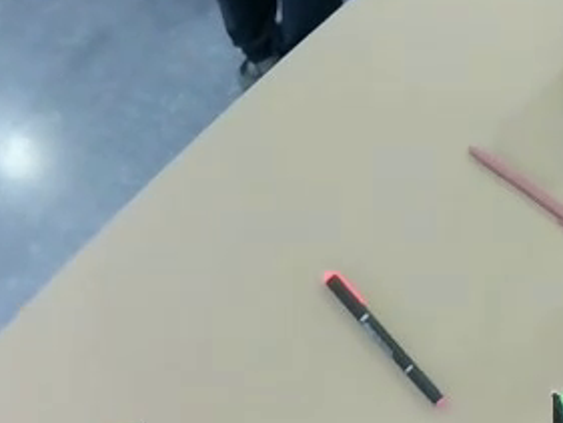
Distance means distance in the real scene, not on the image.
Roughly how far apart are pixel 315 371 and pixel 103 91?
152.4 centimetres

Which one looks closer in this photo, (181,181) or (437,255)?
(437,255)

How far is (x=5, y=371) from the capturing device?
0.582m

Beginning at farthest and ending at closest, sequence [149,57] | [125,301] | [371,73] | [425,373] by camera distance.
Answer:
1. [149,57]
2. [371,73]
3. [125,301]
4. [425,373]

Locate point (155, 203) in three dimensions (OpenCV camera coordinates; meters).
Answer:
(-0.110, -0.007, 0.628)

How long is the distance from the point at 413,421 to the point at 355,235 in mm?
158

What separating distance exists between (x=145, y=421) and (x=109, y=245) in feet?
0.517

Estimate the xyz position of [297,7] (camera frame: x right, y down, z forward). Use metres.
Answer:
(0.029, -0.425, 1.476)

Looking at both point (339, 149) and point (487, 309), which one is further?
point (339, 149)

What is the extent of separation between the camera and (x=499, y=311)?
539 mm

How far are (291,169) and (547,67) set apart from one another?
0.837ft

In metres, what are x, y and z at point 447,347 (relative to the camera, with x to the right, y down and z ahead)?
(0.125, 0.103, 0.534)

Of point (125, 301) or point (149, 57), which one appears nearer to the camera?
point (125, 301)

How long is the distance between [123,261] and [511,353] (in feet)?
1.071

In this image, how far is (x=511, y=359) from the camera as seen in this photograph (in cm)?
52.1

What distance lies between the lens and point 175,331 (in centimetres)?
57.4

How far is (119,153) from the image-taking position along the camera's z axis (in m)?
1.808

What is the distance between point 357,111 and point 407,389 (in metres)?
0.250

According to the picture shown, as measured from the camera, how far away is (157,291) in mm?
592

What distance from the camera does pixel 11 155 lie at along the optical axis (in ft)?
6.125

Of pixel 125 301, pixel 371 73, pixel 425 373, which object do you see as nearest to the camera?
pixel 425 373

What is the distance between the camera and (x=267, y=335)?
0.561 m

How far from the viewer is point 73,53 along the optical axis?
6.520 feet
